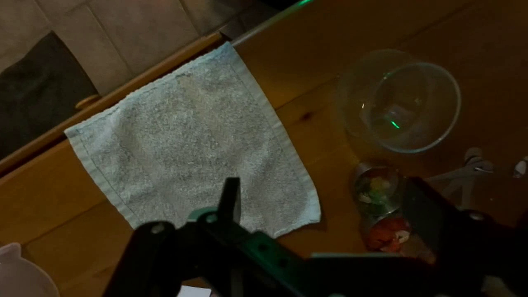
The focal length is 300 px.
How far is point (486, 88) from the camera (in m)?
0.336
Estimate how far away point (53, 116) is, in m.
1.308
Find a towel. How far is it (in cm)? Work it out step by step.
Location: (198, 140)
Edges: (120, 213), (283, 126)
Apparent size = sqrt((283 - 120)^2 + (213 - 126)^2) = 185 px
Actual size ≈ 23.4 cm
Depth = focal length * actual size / apparent size = 300 * 23.4 / 185 = 37.9 cm
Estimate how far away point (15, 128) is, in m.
1.329
